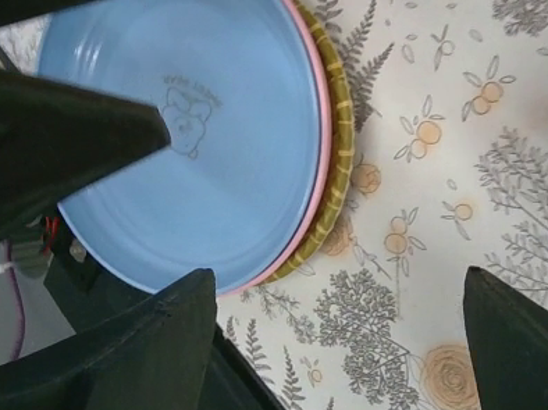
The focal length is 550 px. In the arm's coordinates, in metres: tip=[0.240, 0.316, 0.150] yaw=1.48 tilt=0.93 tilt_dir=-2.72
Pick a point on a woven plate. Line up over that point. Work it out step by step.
Woven plate: pixel (341, 102)
Spot straight below the gripper: (495, 229)
Offset right in the image ≈ -0.070 m
Offset up in the image ≈ 0.062 m
Image right, in the arm's axes = (cos(yaw), sin(yaw)) = (cos(1.48), sin(1.48)) = (0.091, 0.996)
Image up, in the arm's axes = (-sin(yaw), cos(yaw)) = (-0.996, 0.091)
Move = offset right × image right + offset up × image up = -0.070 × (0.091, 0.996) + 0.062 × (-0.996, 0.091) = (-0.068, -0.064) m
Goal = tip + move = (0.240, 0.316) + (-0.068, -0.064) = (0.172, 0.252) m
Length of the move = √((-0.068)² + (-0.064)²) = 0.093 m
Lined up before moving (within 0.02 m)? 0.093 ≥ 0.02, so no
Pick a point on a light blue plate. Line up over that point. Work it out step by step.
Light blue plate: pixel (202, 45)
Spot straight below the gripper: (495, 229)
Offset right in the image ≈ -0.156 m
Offset up in the image ≈ 0.097 m
Image right, in the arm's axes = (cos(yaw), sin(yaw)) = (cos(1.48), sin(1.48)) = (0.091, 0.996)
Image up, in the arm's axes = (-sin(yaw), cos(yaw)) = (-0.996, 0.091)
Move = offset right × image right + offset up × image up = -0.156 × (0.091, 0.996) + 0.097 × (-0.996, 0.091) = (-0.111, -0.147) m
Goal = tip + move = (0.240, 0.316) + (-0.111, -0.147) = (0.129, 0.169) m
Length of the move = √((-0.111)² + (-0.147)²) = 0.184 m
Lined up before moving (within 0.02 m)? 0.184 ≥ 0.02, so no
